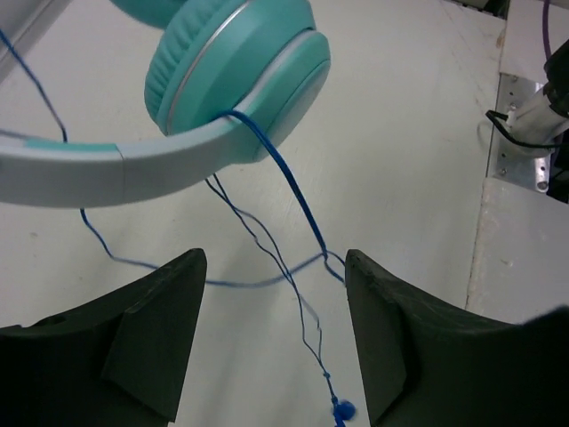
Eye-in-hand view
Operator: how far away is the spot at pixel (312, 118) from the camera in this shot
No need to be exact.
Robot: The camera is 51 centimeters from the spot at pixel (312, 118).
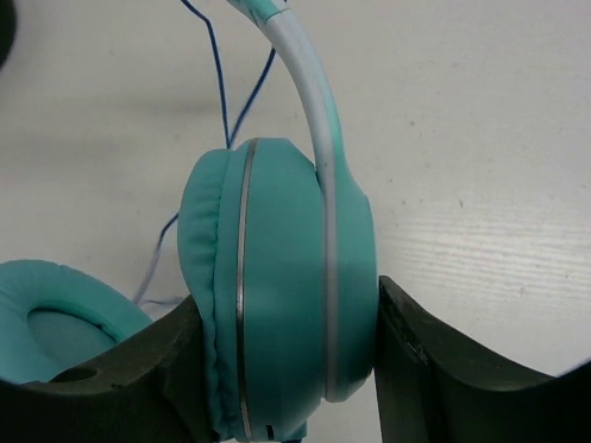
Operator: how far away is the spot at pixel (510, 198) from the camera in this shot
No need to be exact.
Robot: The camera is 35 centimeters from the spot at pixel (510, 198).
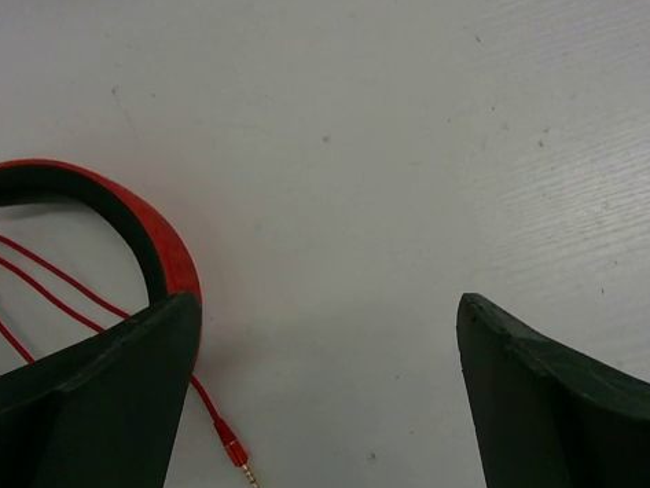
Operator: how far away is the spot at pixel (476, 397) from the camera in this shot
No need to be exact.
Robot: The camera is 13 centimeters from the spot at pixel (476, 397).
